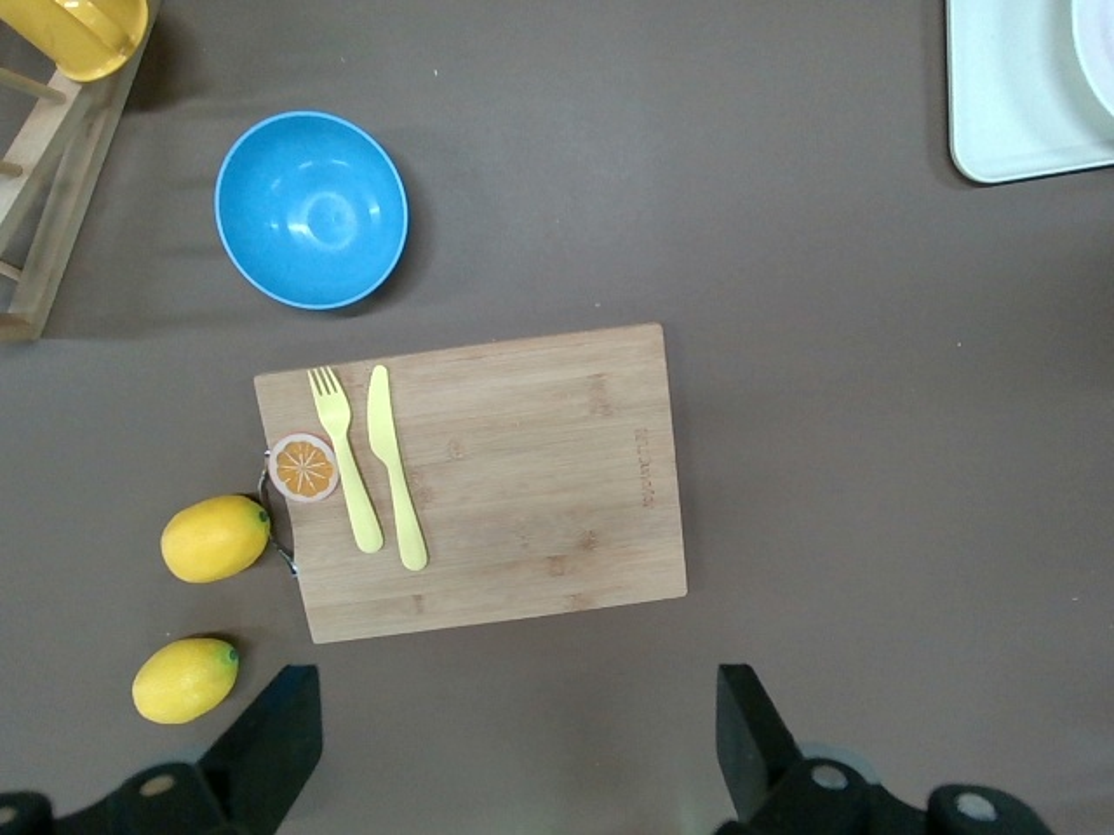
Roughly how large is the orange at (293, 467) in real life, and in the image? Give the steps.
Actual span ≈ 5.5 cm
Edge pixels: (268, 467), (336, 467)
Span in pixels = 336 - 268 = 68 px
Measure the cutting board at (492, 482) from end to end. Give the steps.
Actual span ≈ 32.3 cm
Edge pixels: (287, 507), (674, 460)
Span in pixels = √((674 - 287)² + (507 - 460)²) = 390 px
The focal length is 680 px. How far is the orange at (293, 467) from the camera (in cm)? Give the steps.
Distance = focal length · actual span / span in pixels = 680 · 5.5 / 68 = 55.0 cm
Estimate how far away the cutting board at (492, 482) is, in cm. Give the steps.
Distance = focal length · actual span / span in pixels = 680 · 32.3 / 390 = 56.3 cm
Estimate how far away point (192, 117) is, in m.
0.509
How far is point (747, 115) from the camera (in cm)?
52.3
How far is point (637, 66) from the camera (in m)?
0.513
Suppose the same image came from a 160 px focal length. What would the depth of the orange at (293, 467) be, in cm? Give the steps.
Distance = focal length · actual span / span in pixels = 160 · 5.5 / 68 = 12.9 cm
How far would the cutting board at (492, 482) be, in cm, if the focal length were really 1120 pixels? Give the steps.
Distance = focal length · actual span / span in pixels = 1120 · 32.3 / 390 = 92.8 cm
